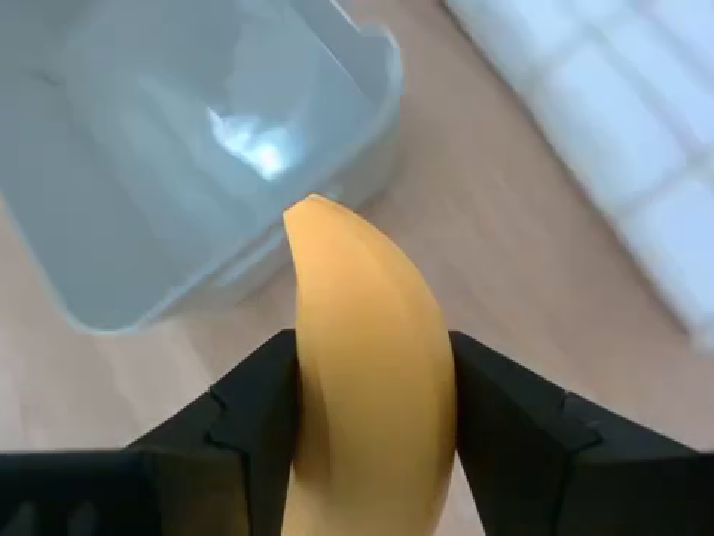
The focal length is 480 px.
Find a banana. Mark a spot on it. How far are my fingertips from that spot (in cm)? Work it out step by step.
Where the fingertips would meet: pixel (377, 357), depth ≈ 11.0 cm
Banana: pixel (374, 460), depth ≈ 8.8 cm
Forward = object depth − fingertip depth = 8.8 − 11.0 = -2.2 cm
Right of the fingertips ≈ -0.3 cm
Down from the fingertips ≈ 1.5 cm
Total distance = √(forward² + right² + down²) = √((-2.2)² + (-0.3)² + 1.5²) = 2.7 cm
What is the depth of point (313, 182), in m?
0.15
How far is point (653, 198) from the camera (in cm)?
17.7
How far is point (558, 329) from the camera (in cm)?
20.0
